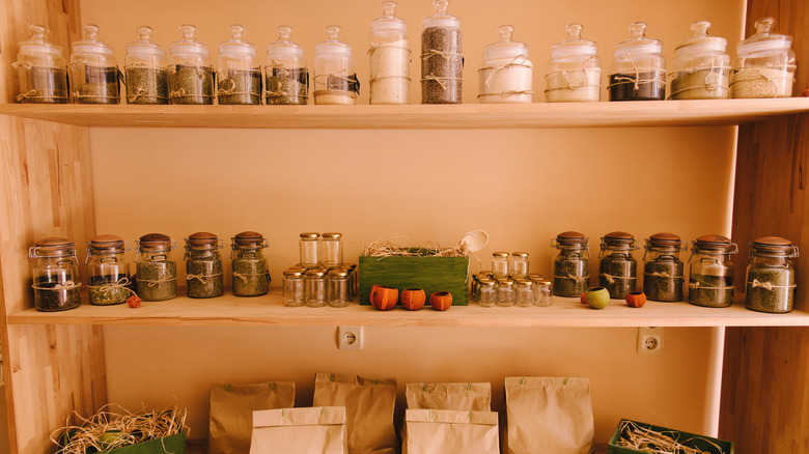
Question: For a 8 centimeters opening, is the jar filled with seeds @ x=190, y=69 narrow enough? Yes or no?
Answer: no

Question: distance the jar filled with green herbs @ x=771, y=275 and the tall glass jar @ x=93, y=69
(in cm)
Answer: It comes to 182 centimeters.

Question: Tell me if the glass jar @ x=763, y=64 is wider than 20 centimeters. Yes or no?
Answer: no

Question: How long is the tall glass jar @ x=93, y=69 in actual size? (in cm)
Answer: I make the tall glass jar @ x=93, y=69 about 21 centimeters.

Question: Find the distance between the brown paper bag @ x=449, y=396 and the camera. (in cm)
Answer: Its depth is about 164 centimeters.

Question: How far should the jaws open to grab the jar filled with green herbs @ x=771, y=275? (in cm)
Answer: I'd say 12 centimeters.

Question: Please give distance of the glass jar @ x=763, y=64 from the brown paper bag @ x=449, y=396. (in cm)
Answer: roughly 122 centimeters

